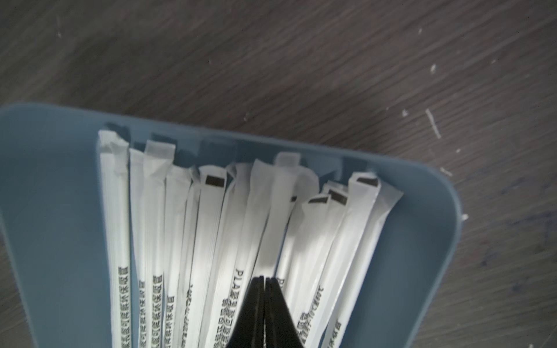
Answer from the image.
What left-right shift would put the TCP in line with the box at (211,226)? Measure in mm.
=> left by 33 mm
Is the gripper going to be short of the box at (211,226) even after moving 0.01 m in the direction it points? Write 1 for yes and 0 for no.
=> 1
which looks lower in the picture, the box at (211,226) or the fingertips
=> the fingertips
